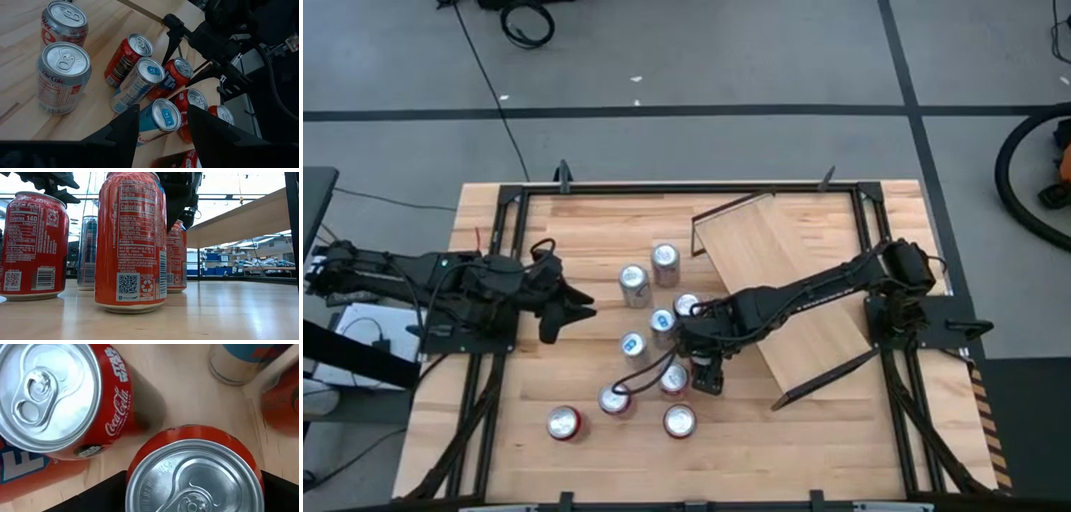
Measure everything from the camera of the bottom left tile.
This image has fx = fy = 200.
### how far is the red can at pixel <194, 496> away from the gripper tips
Roughly 0.030 meters.

